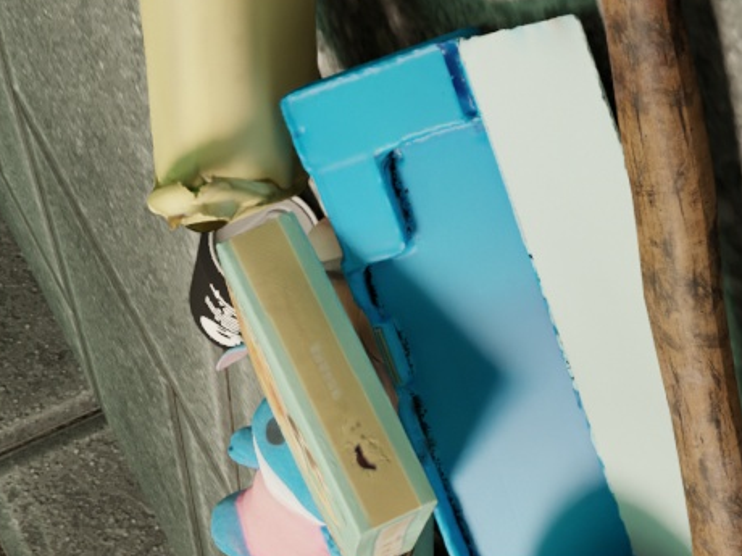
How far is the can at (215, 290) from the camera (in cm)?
97.6
